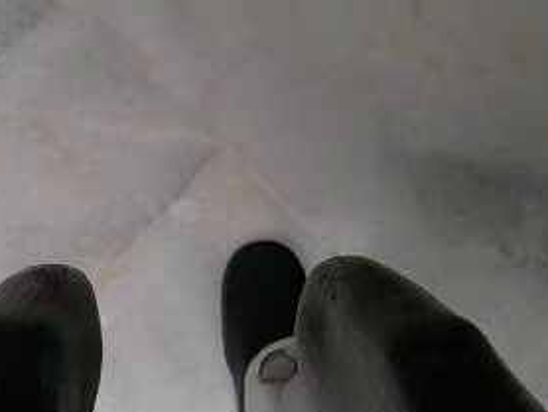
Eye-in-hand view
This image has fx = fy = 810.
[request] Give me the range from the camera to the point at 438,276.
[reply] Around 69.3 cm.
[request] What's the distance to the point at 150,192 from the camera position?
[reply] That's 67.1 cm.
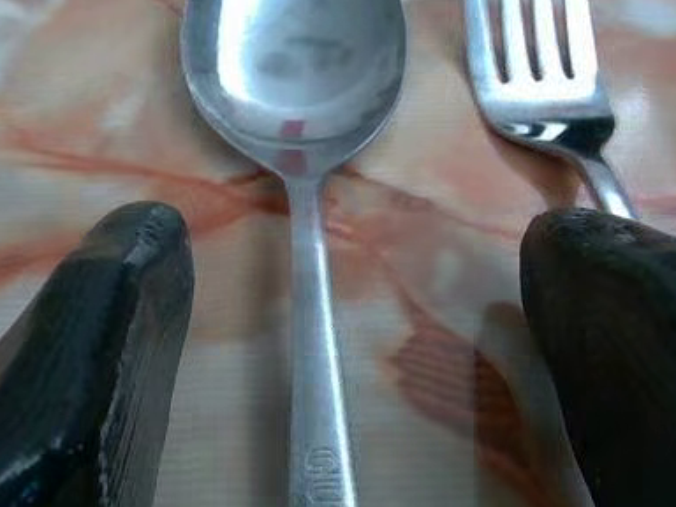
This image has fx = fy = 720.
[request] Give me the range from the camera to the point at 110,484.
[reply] Around 5.8 cm.
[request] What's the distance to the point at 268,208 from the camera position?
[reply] That's 11.8 cm.
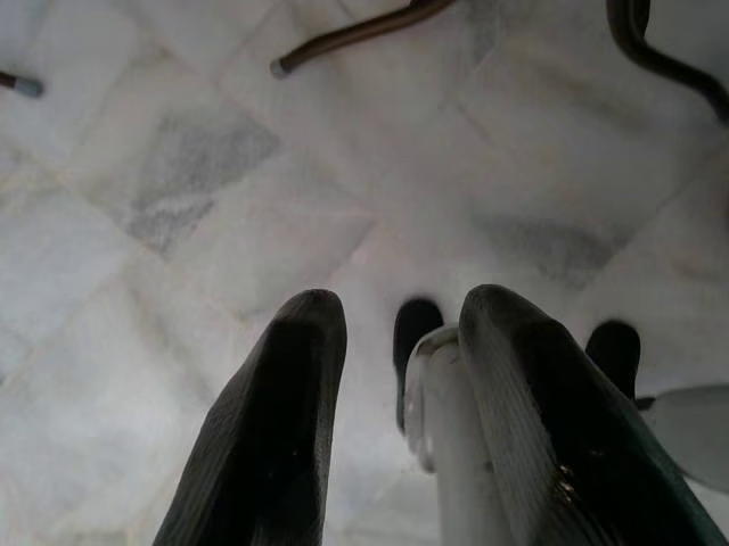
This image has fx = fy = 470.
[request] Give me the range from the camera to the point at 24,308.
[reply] Around 71.9 cm.
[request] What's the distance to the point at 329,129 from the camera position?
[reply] That's 68.0 cm.
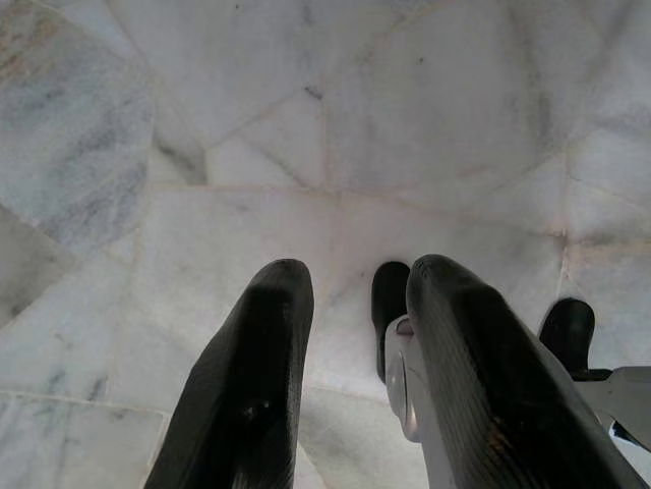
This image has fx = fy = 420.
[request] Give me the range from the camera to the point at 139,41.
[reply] Around 71.2 cm.
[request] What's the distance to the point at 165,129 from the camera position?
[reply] That's 70.6 cm.
